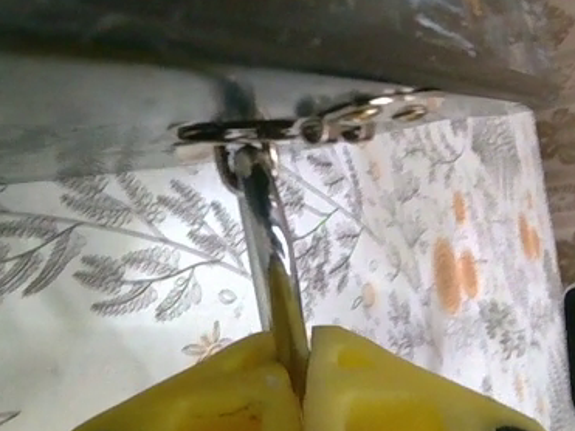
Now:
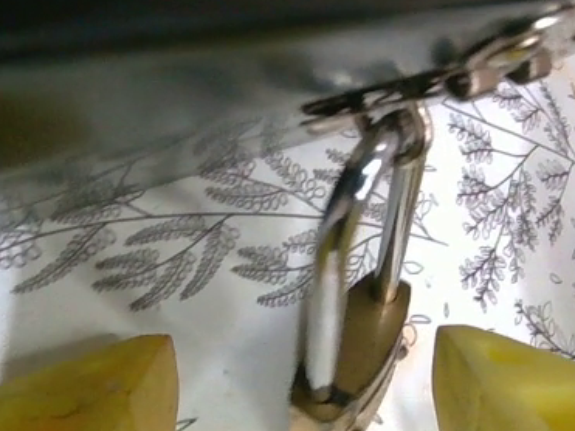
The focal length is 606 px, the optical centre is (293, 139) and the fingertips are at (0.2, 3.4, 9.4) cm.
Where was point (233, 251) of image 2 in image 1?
[77, 258]
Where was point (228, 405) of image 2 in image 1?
[52, 403]
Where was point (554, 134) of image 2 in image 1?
[352, 200]
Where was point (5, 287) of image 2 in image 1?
out of view
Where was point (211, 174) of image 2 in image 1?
[69, 182]
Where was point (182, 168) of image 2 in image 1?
[45, 170]
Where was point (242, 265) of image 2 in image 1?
[83, 272]
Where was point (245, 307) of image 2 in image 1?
[80, 312]
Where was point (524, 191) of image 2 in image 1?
[323, 245]
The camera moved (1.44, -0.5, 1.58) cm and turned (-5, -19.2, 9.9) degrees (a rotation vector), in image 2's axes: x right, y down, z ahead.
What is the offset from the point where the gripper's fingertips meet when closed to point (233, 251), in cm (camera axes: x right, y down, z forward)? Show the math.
Match in image 1: (77, 258)
Lens distortion: small
With the camera's turn undone = (77, 258) rotated by (5, 19.2, -9.9) degrees = (307, 215)
Shift in x = 307 - 233 = 74 px
Pixels from centre = 307 - 293 = 14 px
Depth = (focal length * move right - pixels from centre * move ahead) / shift = (606 * 1.44 - 14 * 1.58) / 74 = (872.64 - 22.12) / 74 = 850.52 / 74 = 11.5 cm
Right of the camera = (x - centre x) * depth / focal length = (233 - 293) * 11.5 / 606 = -1.1 cm
Down from the camera = (y - centre y) * depth / focal length = (251 - 139) * 11.5 / 606 = 2.1 cm
Offset = (right, down, depth) - fingertips = (-1.1, 2.1, 11.5) - (0.2, 3.4, 9.4) = (-1.3, -1.3, 2.1) cm
Would the fingertips close on that exact spot? no
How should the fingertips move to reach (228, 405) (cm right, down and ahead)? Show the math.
Match in image 1: (52, 403)
Lens distortion: small
With the camera's turn undone = (52, 403) rotated by (5, 19.2, -9.9) degrees = (309, 346)
Shift in x = 309 - 228 = 81 px
Pixels from centre = 309 - 293 = 16 px
Depth = (focal length * move right - pixels from centre * move ahead) / shift = (606 * 1.44 - 16 * 1.58) / 81 = (872.64 - 25.28) / 81 = 847.36 / 81 = 10.5 cm
Right of the camera = (x - centre x) * depth / focal length = (228 - 293) * 10.5 / 606 = -1.1 cm
Down from the camera = (y - centre y) * depth / focal length = (405 - 139) * 10.5 / 606 = 4.6 cm
Offset = (right, down, depth) - fingertips = (-1.1, 4.6, 10.5) - (0.2, 3.4, 9.4) = (-1.3, 1.2, 1.1) cm
Would the fingertips close on that exact spot? maybe
